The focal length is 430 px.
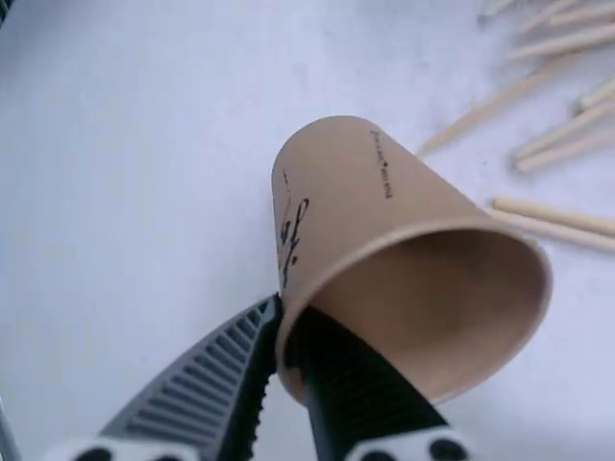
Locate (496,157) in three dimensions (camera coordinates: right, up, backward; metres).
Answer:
(0.081, 0.032, -0.187)

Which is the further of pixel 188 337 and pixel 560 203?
pixel 188 337

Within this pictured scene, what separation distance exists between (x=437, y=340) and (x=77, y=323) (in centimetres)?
32.6

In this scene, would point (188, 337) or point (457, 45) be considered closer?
point (457, 45)

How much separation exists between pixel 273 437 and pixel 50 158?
298 millimetres

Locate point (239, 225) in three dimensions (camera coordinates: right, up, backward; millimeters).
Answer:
(-42, 4, -266)

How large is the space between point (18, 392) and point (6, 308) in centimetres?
8.5

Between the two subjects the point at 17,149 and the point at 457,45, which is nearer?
the point at 457,45

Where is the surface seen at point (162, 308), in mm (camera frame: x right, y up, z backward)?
(-103, -55, -309)

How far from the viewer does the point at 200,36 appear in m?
0.27

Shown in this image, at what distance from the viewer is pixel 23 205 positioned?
40.9cm

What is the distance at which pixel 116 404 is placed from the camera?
34.8 cm

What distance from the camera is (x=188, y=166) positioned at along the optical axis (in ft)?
0.94

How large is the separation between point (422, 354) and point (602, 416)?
8.5 cm

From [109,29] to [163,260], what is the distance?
175mm

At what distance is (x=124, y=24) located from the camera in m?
0.31

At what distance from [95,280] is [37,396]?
16.1cm

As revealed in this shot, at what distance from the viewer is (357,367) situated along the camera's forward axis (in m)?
0.10

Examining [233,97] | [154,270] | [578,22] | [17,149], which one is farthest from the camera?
[17,149]

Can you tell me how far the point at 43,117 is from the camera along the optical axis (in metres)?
0.38

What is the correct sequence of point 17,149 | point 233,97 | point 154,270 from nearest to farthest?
point 233,97 < point 154,270 < point 17,149

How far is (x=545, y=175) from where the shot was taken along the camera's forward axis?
0.18 metres

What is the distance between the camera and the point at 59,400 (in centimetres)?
39.7
